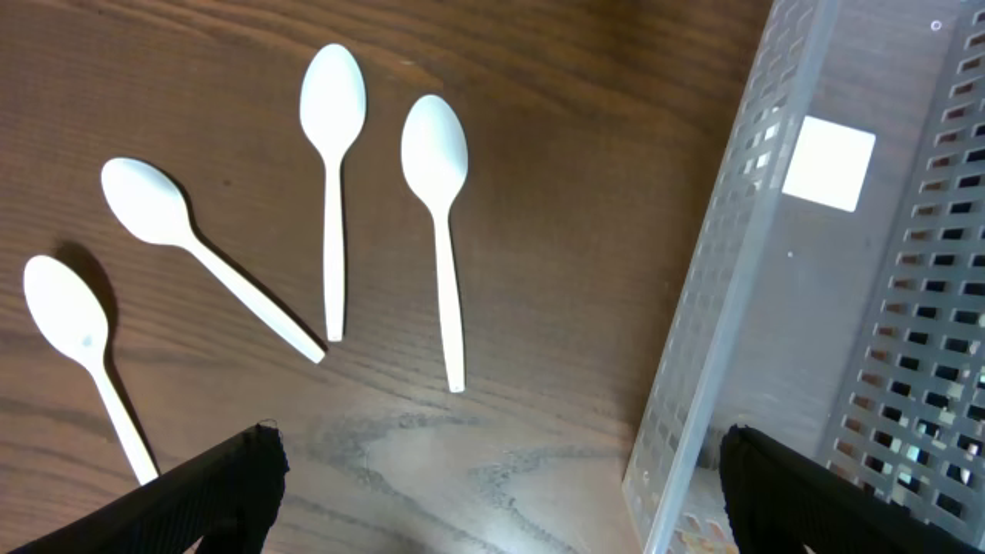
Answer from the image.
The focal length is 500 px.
Is the gripper going to be short of the grey container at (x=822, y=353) even after moving 8 cm in the direction it points? Return a boolean. Answer: true
What direction, left or right, puts the gripper in line with the white spoon at (x=333, y=90)? Answer: left
how much do we shift the wrist sideways to center the fingers on the grey container Answer: right: 18.7 cm
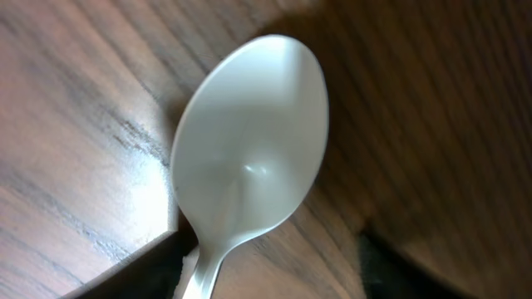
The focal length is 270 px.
how much do we shift the wrist sideways to center the fingers on the white spoon Answer: left: 0.5 cm
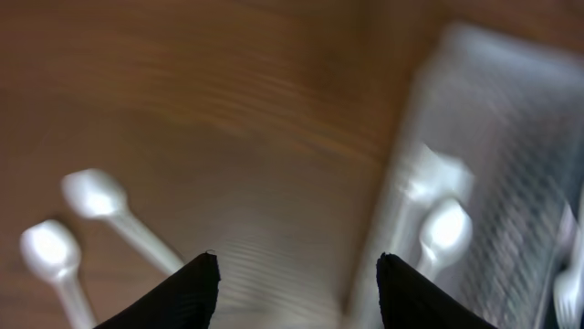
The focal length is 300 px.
how much do we shift the wrist sideways to center the fingers on the white spoon at (x=447, y=228) Answer: right: 17.1 cm
